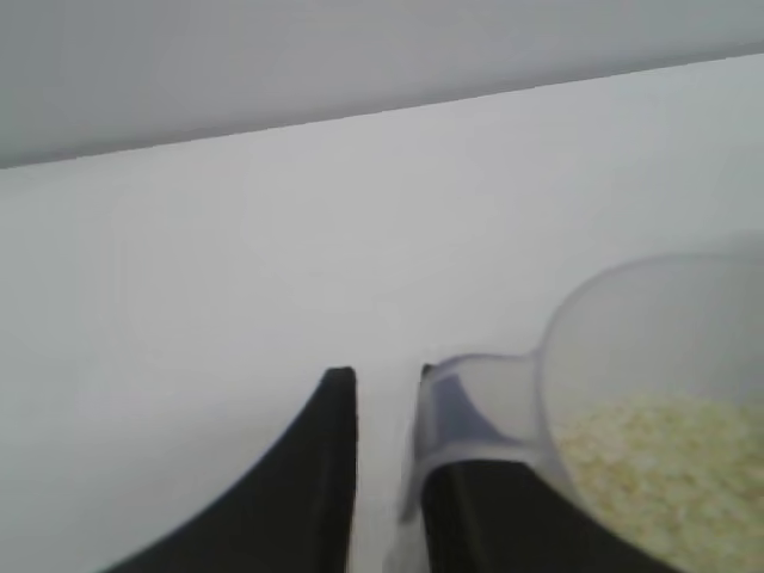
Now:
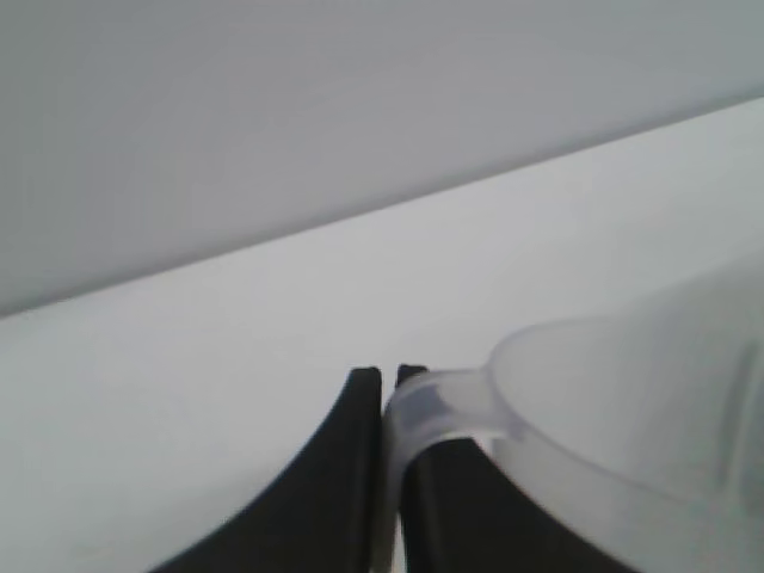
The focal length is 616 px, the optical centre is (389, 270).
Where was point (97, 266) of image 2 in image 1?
[109, 133]
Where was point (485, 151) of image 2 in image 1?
[558, 51]
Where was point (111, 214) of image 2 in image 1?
[124, 74]
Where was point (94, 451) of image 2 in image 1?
[56, 314]
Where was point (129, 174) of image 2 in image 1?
[144, 30]
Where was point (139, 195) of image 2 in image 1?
[154, 55]
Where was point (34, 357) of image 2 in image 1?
[25, 215]
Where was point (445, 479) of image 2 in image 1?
on the gripper
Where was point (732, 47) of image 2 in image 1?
out of view
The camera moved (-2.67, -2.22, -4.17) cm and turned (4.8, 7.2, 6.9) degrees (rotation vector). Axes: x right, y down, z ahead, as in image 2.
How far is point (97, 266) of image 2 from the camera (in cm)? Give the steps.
Match in image 1: (109, 133)
Lens distortion: small
Without the rotation = (109, 133) rotated by (-4.8, -7.2, -6.9) degrees = (2, 220)
Disparity in x = 2 - 97 = -95 px
Pixels from centre = 2 - 389 = -387 px
Depth = (focal length * move right - pixels from centre * move ahead) / disparity = (616 * (-2.67) - (-387) * (-4.17)) / (-95) = (-1644.72 - 1613.79) / (-95) = -3258.51 / (-95) = 34.3 cm
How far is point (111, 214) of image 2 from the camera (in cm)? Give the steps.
Match in image 1: (124, 74)
Lens distortion: small
Without the rotation = (124, 74) rotated by (-4.8, -7.2, -6.9) degrees = (13, 158)
Disparity in x = 13 - 111 = -98 px
Pixels from centre = 13 - 389 = -376 px
Depth = (focal length * move right - pixels from centre * move ahead) / disparity = (616 * (-2.67) - (-376) * (-4.17)) / (-98) = (-1644.72 - 1567.92) / (-98) = -3212.64 / (-98) = 32.8 cm
